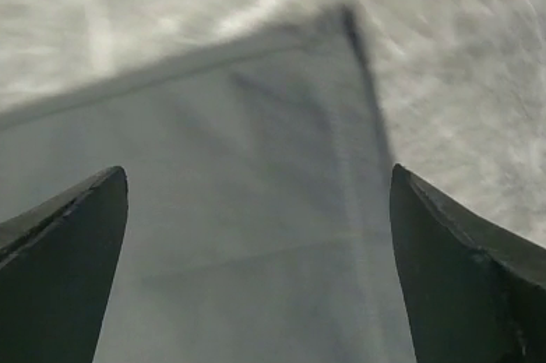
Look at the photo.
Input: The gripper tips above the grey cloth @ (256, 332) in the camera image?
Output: yes
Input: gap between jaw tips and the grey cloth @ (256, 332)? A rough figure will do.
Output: 18 cm
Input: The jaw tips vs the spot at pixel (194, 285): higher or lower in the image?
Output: higher
